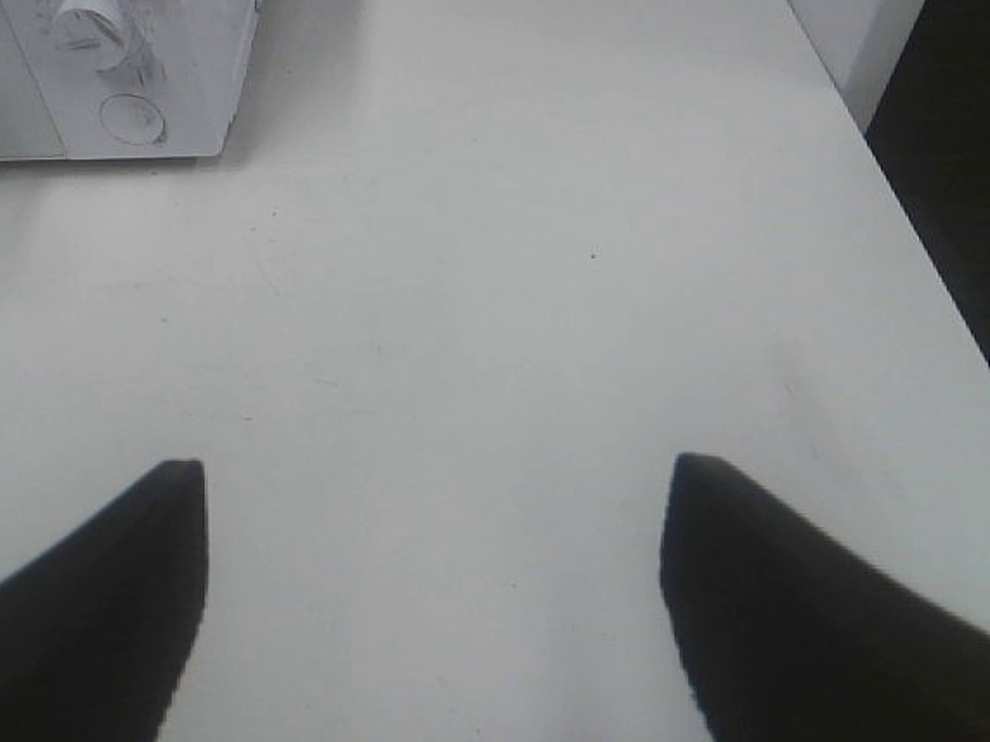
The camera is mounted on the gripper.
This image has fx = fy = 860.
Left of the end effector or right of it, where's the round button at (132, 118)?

left

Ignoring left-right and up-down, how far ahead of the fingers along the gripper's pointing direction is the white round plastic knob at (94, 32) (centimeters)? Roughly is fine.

36 cm

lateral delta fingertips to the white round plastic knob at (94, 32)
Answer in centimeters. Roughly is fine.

left by 16 cm

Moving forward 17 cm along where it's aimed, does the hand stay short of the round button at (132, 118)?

yes

